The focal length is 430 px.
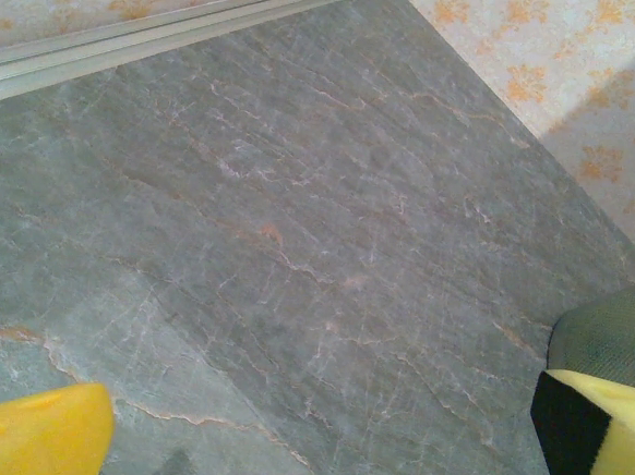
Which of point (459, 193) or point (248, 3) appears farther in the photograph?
point (248, 3)

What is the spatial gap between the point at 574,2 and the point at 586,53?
0.194ft

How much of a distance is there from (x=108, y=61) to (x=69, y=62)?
26 mm

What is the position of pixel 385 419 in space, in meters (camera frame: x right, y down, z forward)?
(0.046, 0.124, 0.291)

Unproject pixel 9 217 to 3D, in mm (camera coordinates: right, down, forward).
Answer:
(-174, -11, 239)

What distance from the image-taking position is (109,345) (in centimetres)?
23.4

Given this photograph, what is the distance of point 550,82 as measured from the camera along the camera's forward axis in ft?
1.77

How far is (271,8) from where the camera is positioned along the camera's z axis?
0.46 meters

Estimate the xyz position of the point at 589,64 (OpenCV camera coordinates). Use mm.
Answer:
(323, -205, 506)

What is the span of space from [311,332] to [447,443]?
128mm

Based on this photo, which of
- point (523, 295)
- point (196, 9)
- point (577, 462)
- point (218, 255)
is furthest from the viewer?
point (196, 9)

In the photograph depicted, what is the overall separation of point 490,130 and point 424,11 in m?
0.20

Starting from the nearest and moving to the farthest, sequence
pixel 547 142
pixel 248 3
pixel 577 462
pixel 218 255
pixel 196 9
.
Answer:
pixel 577 462, pixel 218 255, pixel 196 9, pixel 248 3, pixel 547 142

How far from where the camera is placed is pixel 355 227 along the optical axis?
1.169ft

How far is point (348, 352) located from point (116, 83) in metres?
0.26

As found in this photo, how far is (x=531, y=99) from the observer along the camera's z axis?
56.1cm

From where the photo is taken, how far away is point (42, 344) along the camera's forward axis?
8.65 inches

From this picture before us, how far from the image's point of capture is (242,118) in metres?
0.35

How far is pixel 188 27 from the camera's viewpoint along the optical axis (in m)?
0.37

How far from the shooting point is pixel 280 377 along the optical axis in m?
0.27

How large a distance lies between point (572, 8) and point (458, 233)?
1.021ft

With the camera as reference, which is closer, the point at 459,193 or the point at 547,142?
the point at 459,193

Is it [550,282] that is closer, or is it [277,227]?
[277,227]
